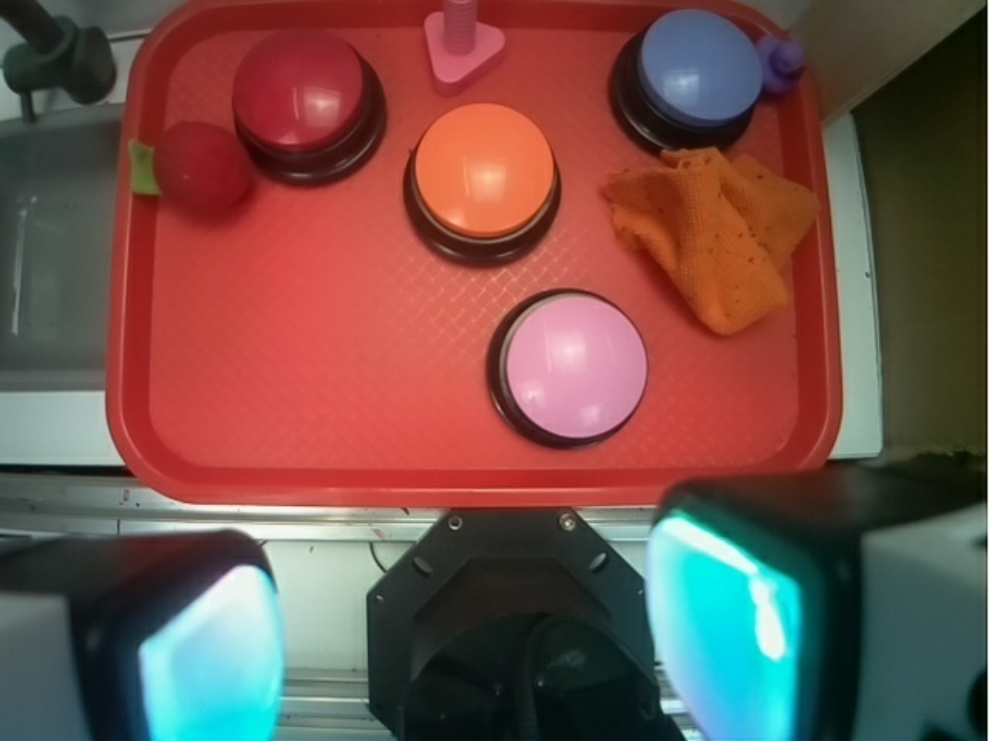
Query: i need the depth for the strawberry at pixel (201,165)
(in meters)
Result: 0.251
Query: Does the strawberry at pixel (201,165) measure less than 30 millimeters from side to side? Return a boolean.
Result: false
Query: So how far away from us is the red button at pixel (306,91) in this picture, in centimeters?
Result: 25.8
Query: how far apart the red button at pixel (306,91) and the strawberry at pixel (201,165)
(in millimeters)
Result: 66
